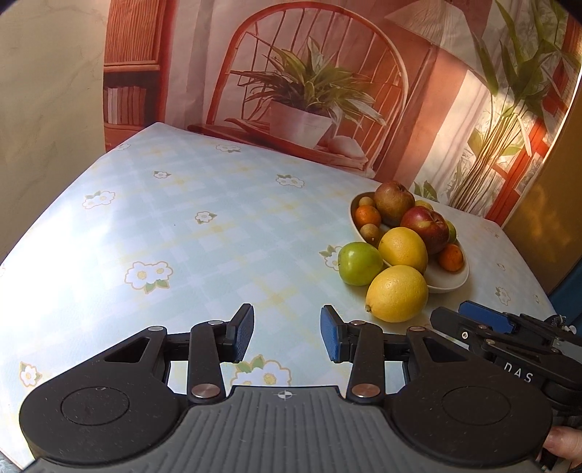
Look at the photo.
Is the spot at pixel [290, 235] nearer the camera than the spot at pixel [165, 146] is? (Y/N) Answer: Y
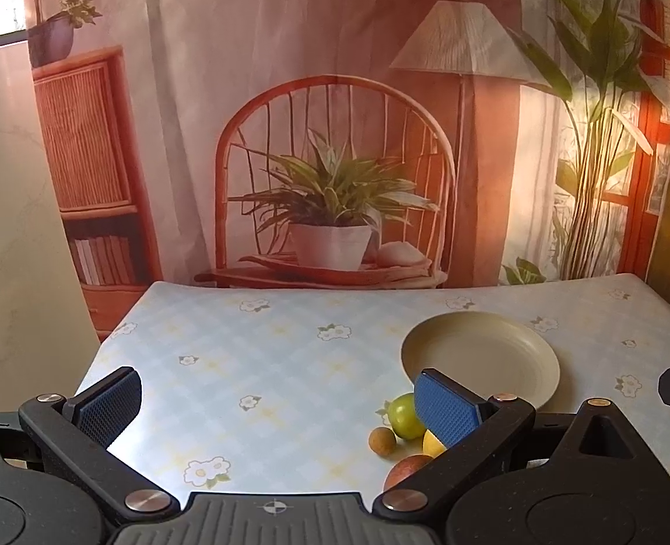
Is the spot at pixel [544, 213] nearer the camera than the spot at pixel [272, 34] is? (Y/N) Answer: N
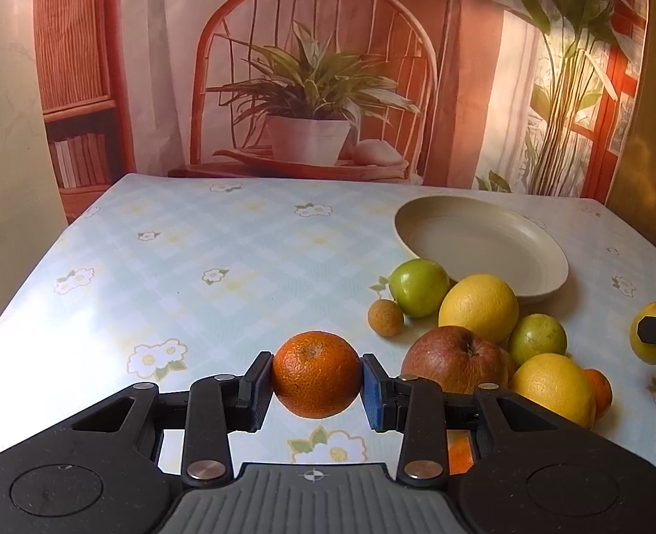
Is the spot at pixel [531, 308] nearer the camera than the spot at pixel [96, 393] is? (Y/N) Answer: N
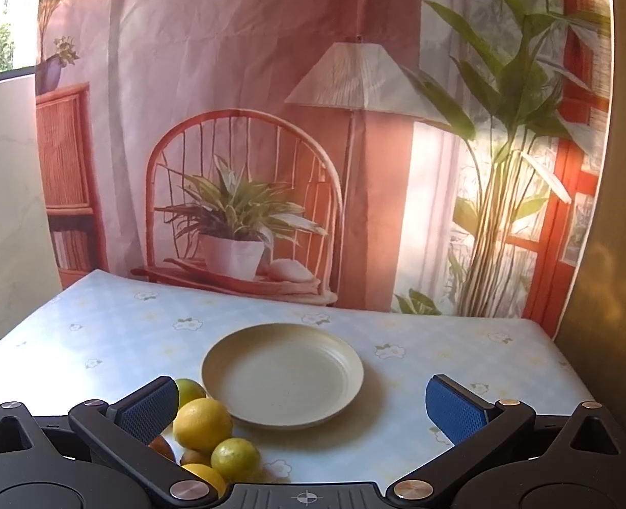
Is the spot at pixel [596, 425] nearer the camera than the spot at pixel [560, 234] is? (Y/N) Answer: Y
